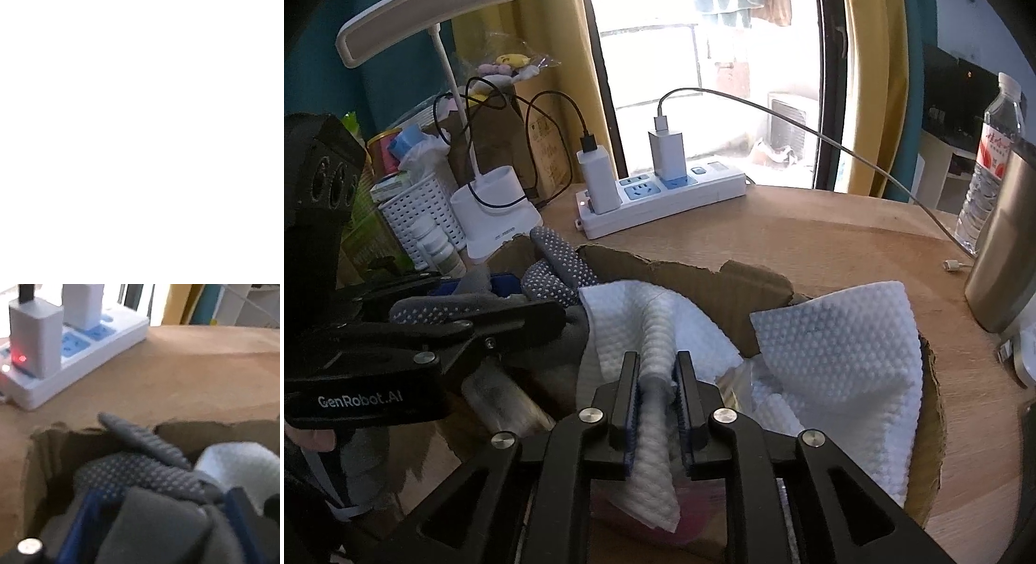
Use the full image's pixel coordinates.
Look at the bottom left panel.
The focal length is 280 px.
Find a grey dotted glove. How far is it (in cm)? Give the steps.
Location: (131, 474)
Endpoints: (74, 476), (198, 478)
Apparent size = √((198 − 74)² + (478 − 476)²) = 124 px
True size ≈ 5.8 cm
Distance = focal length × true size / apparent size = 280 × 5.8 / 124 = 13.1 cm
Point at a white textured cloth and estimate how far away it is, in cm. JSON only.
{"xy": [252, 463], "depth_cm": 14.9}
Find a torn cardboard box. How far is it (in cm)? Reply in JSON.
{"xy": [207, 428], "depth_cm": 15.4}
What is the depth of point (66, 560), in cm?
7.5
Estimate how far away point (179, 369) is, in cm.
31.2
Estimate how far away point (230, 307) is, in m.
1.165
